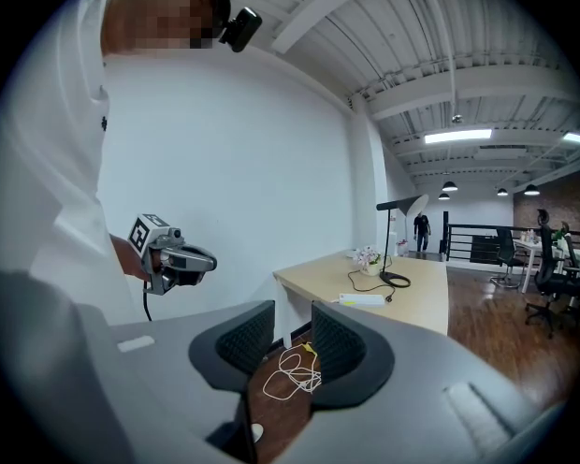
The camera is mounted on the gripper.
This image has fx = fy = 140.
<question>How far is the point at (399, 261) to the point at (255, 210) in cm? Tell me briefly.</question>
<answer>Somewhere around 124.6 cm.</answer>
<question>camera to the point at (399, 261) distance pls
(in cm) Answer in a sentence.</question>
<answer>Its depth is about 102.1 cm.</answer>
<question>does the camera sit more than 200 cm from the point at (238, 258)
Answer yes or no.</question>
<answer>no</answer>
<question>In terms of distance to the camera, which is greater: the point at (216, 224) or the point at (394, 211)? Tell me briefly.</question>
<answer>The point at (394, 211), I'd say.</answer>
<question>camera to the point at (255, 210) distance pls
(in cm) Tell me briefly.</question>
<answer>94.1 cm from the camera.</answer>
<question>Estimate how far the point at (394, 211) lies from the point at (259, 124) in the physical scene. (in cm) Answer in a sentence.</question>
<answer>I get 248.1 cm.</answer>
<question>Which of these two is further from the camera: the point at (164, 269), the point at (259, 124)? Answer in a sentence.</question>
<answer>It's the point at (259, 124).</answer>
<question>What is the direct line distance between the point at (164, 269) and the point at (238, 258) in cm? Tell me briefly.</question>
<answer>Estimated: 66.3 cm.</answer>
